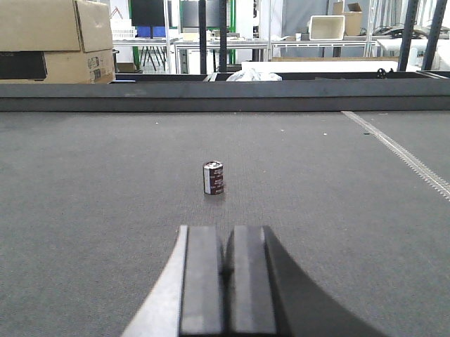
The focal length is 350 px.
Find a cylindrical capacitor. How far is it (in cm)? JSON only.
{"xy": [213, 168], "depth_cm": 48.2}
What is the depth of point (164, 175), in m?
0.554
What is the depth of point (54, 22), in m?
1.000
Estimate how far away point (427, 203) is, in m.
0.462
